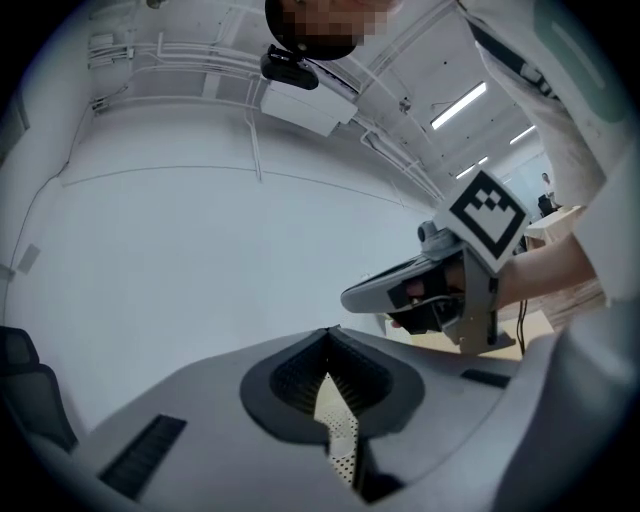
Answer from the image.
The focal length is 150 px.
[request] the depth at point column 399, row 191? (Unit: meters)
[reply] 2.462m
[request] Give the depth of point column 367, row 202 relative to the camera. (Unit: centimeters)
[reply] 166.3cm
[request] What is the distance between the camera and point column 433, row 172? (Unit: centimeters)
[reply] 318.3cm
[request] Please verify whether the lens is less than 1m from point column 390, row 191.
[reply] no
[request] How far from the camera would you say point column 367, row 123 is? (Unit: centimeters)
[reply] 144.0cm
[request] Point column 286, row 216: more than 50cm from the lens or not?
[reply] yes
